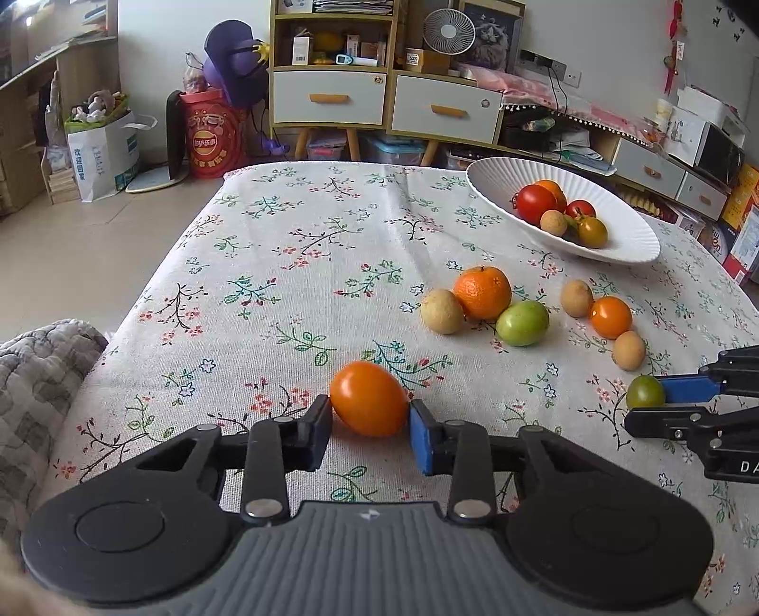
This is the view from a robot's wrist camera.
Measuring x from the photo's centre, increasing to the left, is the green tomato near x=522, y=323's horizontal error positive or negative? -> negative
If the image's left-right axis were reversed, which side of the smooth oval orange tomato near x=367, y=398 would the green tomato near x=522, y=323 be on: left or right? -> left
